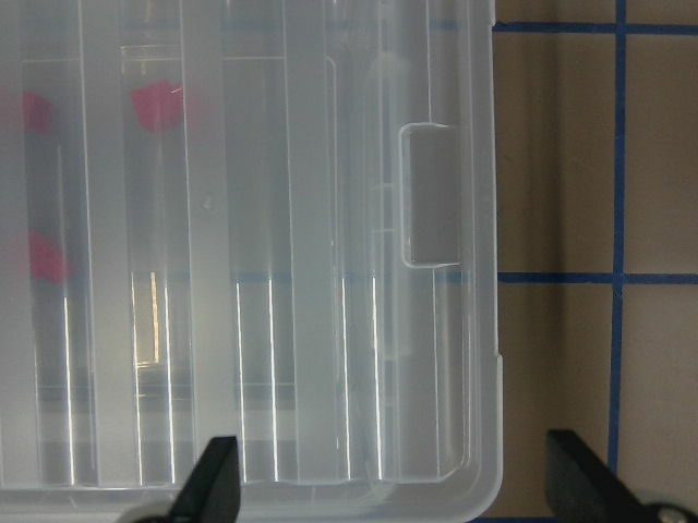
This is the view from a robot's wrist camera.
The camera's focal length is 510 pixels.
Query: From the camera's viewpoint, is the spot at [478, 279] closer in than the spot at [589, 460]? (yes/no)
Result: no
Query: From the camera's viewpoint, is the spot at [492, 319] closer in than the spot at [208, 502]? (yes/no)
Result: no
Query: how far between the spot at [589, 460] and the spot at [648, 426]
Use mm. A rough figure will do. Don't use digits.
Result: four hundred fifty-two millimetres
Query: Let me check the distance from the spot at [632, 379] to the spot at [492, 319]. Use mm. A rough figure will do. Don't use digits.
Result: two hundred eighty-two millimetres
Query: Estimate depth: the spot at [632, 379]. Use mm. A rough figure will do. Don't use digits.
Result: four hundred ninety-four millimetres
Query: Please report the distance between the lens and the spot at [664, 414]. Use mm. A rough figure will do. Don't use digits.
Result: four hundred ninety-five millimetres
